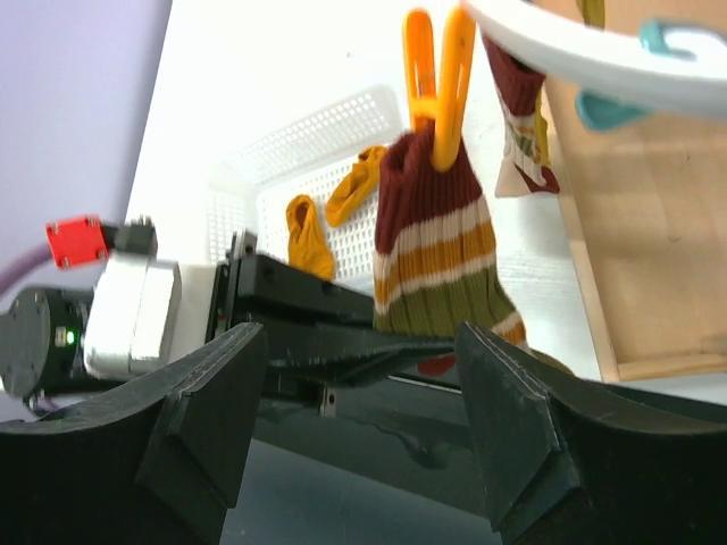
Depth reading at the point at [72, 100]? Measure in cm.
82.5 centimeters
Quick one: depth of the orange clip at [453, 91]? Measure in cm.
16.0 centimeters
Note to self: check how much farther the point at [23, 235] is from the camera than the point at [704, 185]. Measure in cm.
29.8 centimeters
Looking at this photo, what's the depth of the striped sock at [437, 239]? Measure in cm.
19.8 centimeters
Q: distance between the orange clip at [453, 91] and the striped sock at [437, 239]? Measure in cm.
6.3 centimeters
